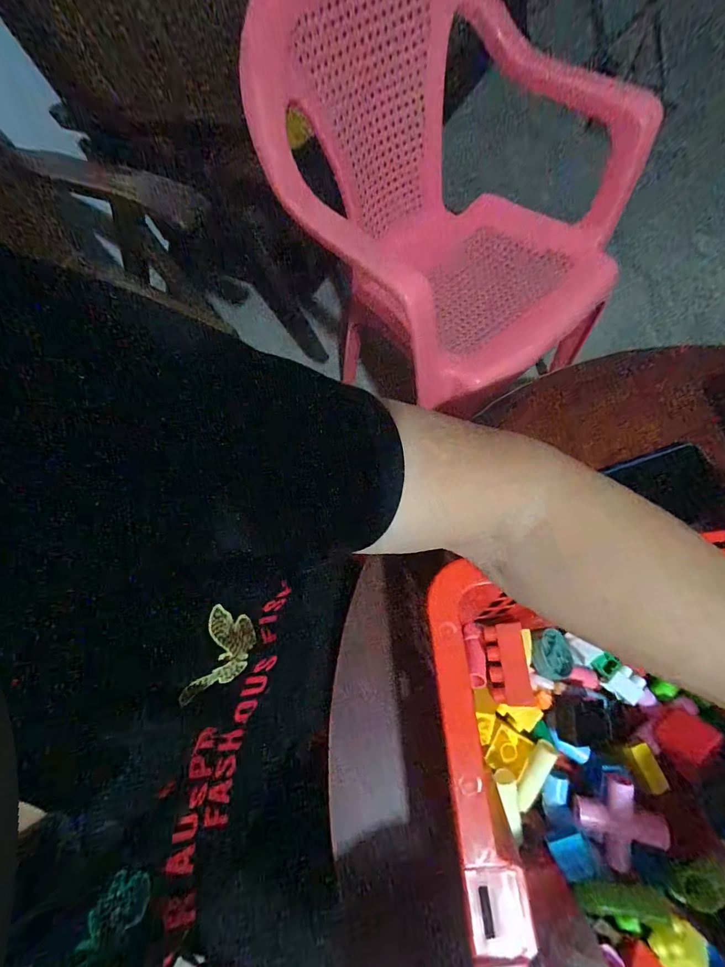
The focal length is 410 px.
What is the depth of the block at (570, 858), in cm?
28.3
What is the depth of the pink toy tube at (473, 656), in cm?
32.5
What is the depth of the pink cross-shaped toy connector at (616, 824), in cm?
28.7
